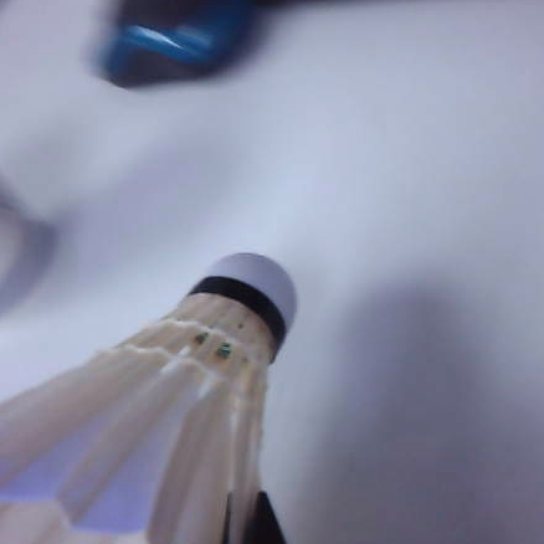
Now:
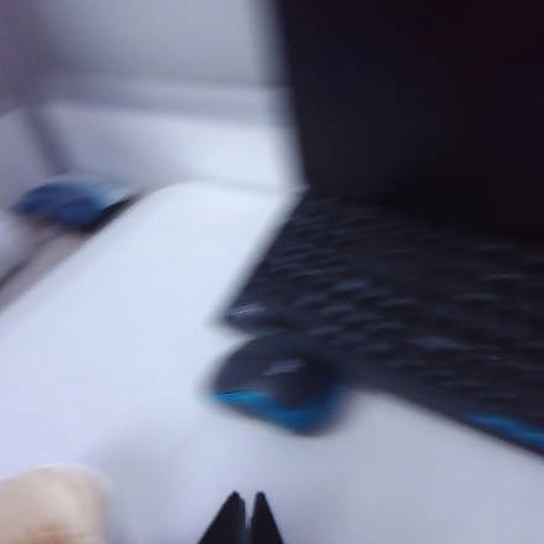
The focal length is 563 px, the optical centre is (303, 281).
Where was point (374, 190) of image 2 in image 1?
out of view
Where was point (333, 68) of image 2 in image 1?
out of view
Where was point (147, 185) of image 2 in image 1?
out of view
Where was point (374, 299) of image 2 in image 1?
out of view
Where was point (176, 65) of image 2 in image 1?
out of view
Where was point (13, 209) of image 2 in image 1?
out of view
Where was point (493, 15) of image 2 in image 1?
out of view
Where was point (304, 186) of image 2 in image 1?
out of view
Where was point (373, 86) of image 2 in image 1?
out of view
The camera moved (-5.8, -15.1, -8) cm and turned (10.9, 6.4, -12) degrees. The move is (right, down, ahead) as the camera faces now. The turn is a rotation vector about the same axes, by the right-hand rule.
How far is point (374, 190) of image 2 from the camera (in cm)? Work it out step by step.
Match in image 1: out of view, so can't triangulate
Depth by eye ≈ 41.0 cm
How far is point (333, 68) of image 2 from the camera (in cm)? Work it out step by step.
Match in image 1: out of view, so can't triangulate
Depth by eye ≈ 36.0 cm
